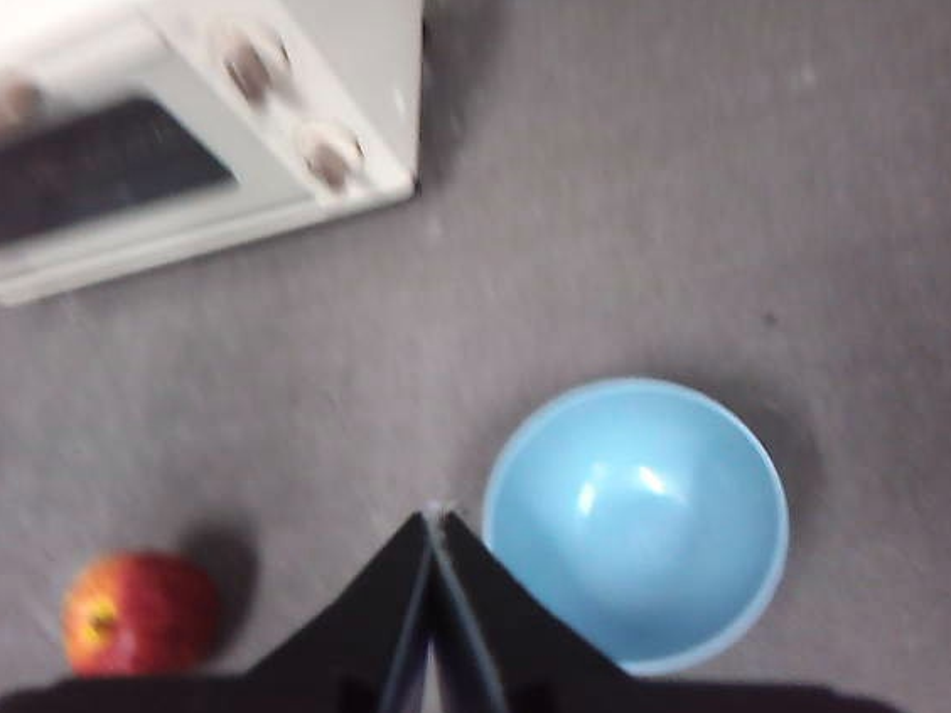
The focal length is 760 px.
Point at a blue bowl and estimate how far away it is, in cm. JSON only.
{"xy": [634, 504], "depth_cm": 35.3}
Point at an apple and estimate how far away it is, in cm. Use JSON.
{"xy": [140, 609], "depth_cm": 38.3}
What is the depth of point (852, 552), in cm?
32.5
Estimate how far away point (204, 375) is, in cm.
51.4
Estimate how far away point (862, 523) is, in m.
0.328
